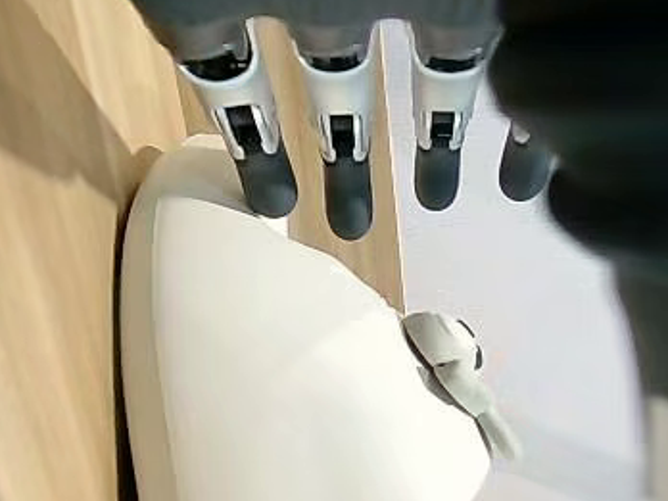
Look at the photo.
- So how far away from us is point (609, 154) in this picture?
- 51 mm
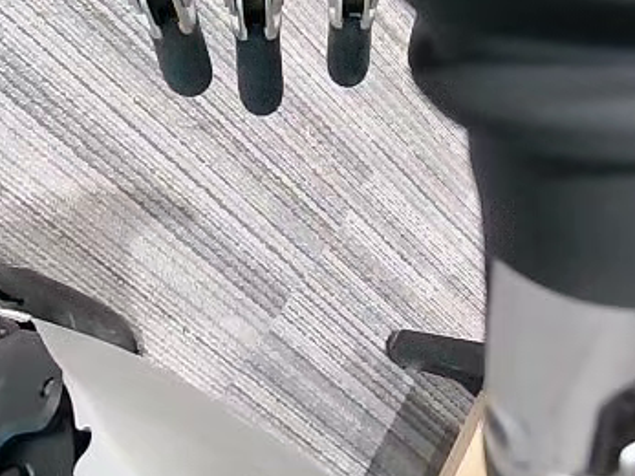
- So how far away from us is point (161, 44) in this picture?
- 152 mm
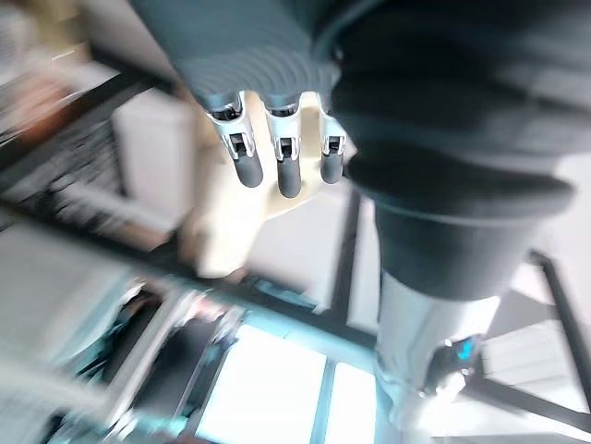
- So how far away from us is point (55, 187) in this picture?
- 240 mm
